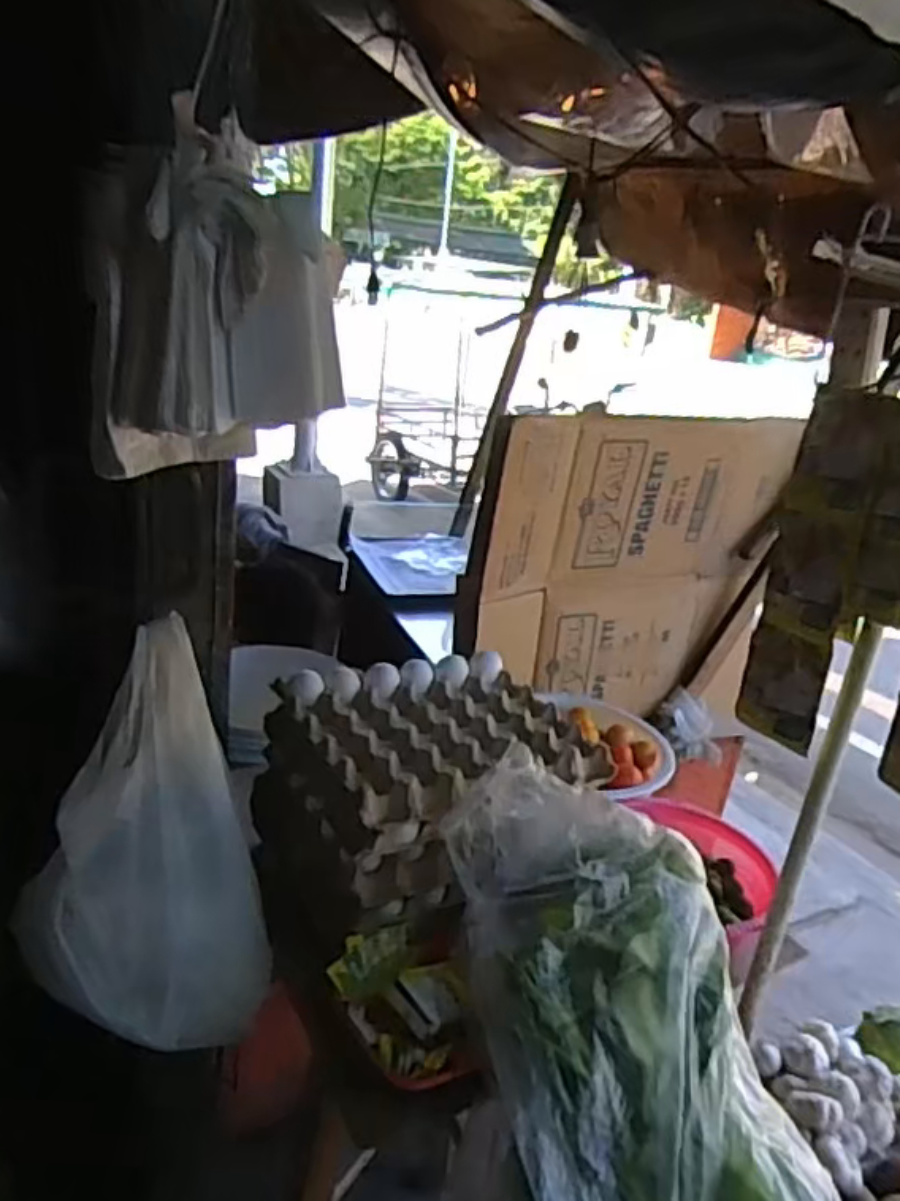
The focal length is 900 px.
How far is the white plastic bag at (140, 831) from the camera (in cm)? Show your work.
Edges: (137, 630), (239, 1041)
Real span ≈ 39.1 cm
Apparent span = √((239 − 137)² + (1041 − 630)²) = 423 px
Distance from the camera = focal length × real span ÷ apparent span = 900 × 39.1 ÷ 423 = 83.2 cm
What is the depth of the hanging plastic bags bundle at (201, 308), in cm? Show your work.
Edges: (187, 90), (194, 464)
Real span ≈ 29.1 cm
Apparent span = √((194 − 187)² + (464 − 90)²) = 374 px
Distance from the camera = focal length × real span ÷ apparent span = 900 × 29.1 ÷ 374 = 70.0 cm
